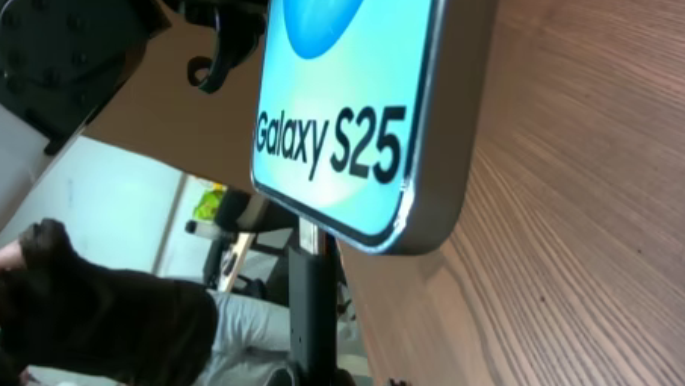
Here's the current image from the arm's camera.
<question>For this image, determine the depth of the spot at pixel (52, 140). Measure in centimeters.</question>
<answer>20.8</answer>
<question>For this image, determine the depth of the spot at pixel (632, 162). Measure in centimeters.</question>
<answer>35.4</answer>
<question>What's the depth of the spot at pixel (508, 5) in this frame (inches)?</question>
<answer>22.1</answer>
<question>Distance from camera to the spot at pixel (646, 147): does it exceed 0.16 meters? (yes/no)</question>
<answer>yes</answer>
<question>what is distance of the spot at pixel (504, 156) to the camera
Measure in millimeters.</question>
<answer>487</answer>
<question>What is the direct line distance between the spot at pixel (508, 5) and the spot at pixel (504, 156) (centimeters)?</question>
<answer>18.9</answer>
